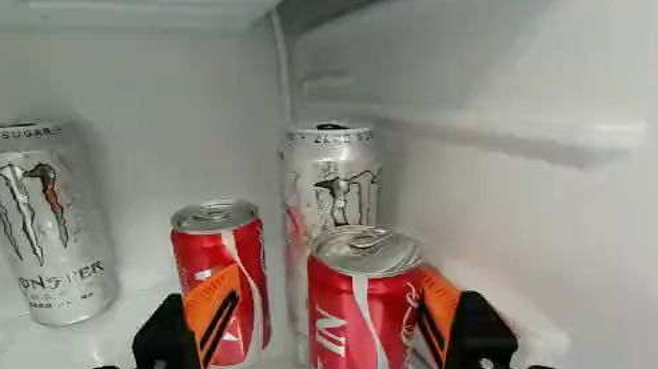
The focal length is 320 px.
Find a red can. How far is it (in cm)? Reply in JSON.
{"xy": [365, 269], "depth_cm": 14.1}
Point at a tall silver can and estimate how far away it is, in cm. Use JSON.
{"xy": [30, 163], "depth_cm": 20.7}
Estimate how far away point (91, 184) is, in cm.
25.7
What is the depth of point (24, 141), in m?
0.205
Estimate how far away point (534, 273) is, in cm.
13.7
